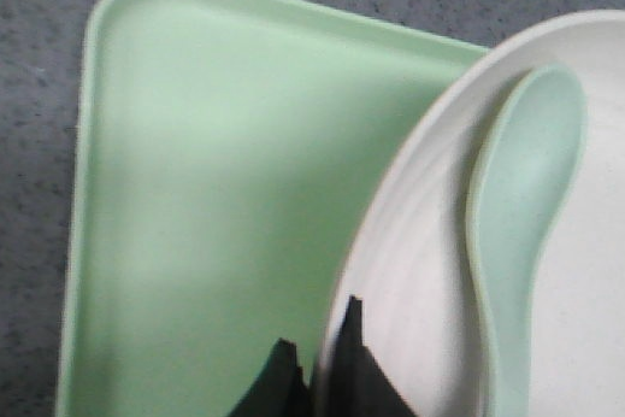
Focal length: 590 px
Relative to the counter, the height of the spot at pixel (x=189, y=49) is 0.0 in.
